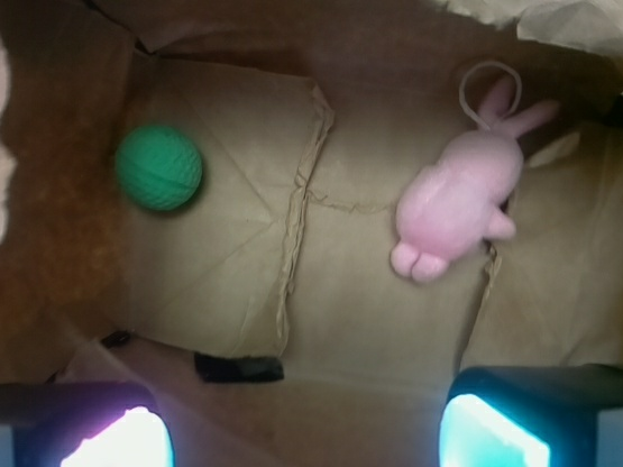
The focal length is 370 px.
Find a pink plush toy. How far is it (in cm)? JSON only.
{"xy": [448, 212], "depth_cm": 16.4}
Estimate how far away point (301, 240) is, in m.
0.203
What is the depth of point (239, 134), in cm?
20.0
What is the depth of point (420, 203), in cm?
16.9
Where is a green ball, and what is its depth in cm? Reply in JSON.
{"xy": [159, 167], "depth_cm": 17.2}
